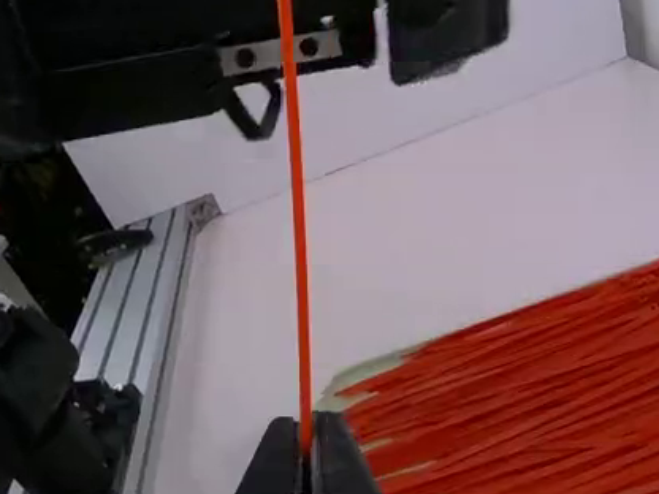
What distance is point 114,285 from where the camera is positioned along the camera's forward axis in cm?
76.6

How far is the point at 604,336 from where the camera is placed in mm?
478

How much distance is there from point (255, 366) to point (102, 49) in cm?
46.2

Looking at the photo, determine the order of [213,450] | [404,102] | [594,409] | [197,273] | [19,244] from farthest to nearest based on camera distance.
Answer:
[19,244]
[404,102]
[197,273]
[213,450]
[594,409]

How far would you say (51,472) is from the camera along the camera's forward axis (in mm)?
447

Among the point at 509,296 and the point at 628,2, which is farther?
the point at 628,2

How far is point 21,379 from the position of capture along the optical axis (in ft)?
1.341

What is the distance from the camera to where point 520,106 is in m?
0.855

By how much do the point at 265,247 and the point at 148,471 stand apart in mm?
328

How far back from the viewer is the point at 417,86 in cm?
84.5

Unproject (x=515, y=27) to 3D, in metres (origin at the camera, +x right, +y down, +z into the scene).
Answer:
(0.247, -0.293, 0.822)

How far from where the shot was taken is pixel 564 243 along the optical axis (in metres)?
0.591

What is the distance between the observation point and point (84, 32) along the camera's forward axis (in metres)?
0.171

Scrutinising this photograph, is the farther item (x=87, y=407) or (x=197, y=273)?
(x=197, y=273)

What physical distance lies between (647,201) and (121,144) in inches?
25.40

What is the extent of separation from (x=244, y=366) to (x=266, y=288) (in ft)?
0.400

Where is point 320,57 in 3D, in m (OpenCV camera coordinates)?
(-0.003, -0.059, 0.192)
